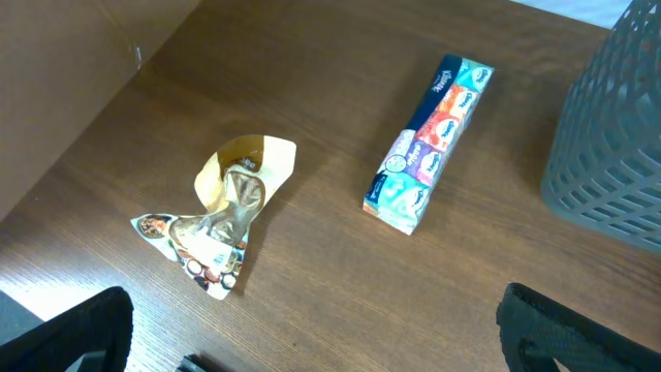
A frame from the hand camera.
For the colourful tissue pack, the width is 0.065 m.
